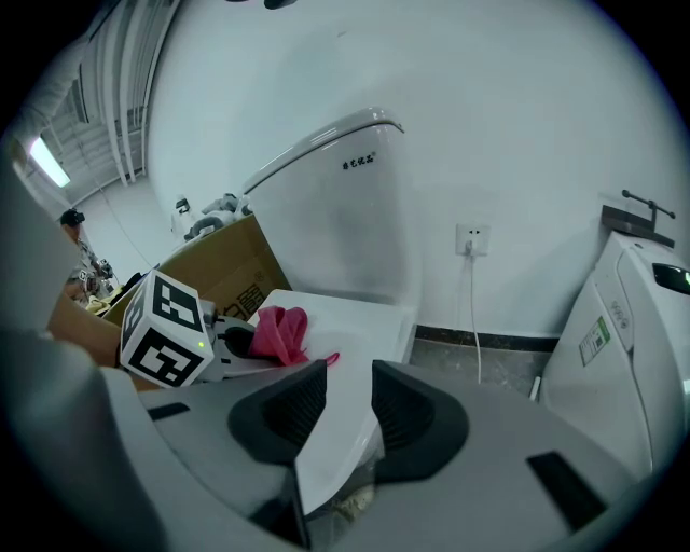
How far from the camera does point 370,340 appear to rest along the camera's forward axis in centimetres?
23.4

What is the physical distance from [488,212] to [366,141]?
33.9 cm

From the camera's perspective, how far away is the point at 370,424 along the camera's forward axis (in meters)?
0.153

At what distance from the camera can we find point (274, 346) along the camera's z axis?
0.191 metres

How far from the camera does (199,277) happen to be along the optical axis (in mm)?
345

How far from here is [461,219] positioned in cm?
34.1

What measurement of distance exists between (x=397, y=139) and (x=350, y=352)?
312 mm

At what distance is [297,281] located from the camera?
438mm

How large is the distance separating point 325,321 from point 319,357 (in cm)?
6.8

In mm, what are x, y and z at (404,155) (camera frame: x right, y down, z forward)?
(89, -188, 209)

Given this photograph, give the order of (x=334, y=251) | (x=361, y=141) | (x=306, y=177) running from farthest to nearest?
(x=334, y=251) → (x=306, y=177) → (x=361, y=141)

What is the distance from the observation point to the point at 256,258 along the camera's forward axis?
1.577 feet

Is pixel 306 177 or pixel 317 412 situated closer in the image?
pixel 317 412

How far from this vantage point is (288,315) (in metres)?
0.235

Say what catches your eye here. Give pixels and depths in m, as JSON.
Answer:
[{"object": "cloth", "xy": [279, 332], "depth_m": 0.207}]

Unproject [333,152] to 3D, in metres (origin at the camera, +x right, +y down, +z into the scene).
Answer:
(-0.019, -0.177, 0.197)

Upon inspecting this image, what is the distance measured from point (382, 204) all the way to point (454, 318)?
0.511m

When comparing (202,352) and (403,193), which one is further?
(403,193)
